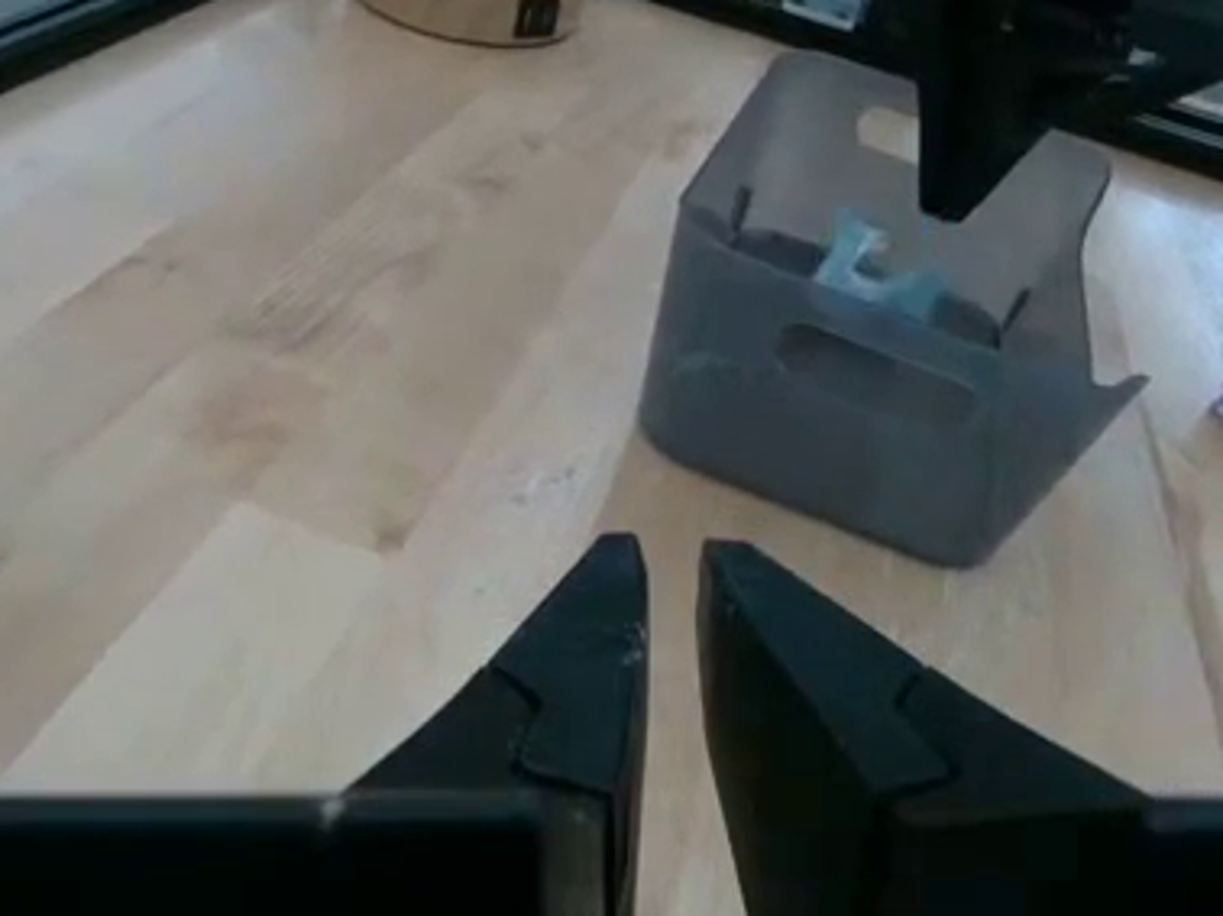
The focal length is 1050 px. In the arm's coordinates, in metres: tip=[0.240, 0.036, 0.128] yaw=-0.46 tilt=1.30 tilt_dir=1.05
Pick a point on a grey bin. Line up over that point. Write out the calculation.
Grey bin: at (901, 422)
Where the gripper would land: below the image
Gap right in the image ≈ 0.104 m
Gap up in the image ≈ 0.157 m
Image right, in the arm's axes = (cos(yaw), sin(yaw)) = (cos(-0.46), sin(-0.46)) = (0.896, -0.444)
Image up, in the arm's axes = (-sin(yaw), cos(yaw)) = (0.444, 0.896)
Move = gap right × image right + gap up × image up = 0.104 × (0.896, -0.444) + 0.157 × (0.444, 0.896) = (0.163, 0.094) m
New position = tip + move = (0.240, 0.036) + (0.163, 0.094) = (0.403, 0.130) m
Length of the move = √(0.163² + 0.094²) = 0.188 m
Lined up to begin with (within 0.02 m)? 0.188 ≥ 0.02, so no
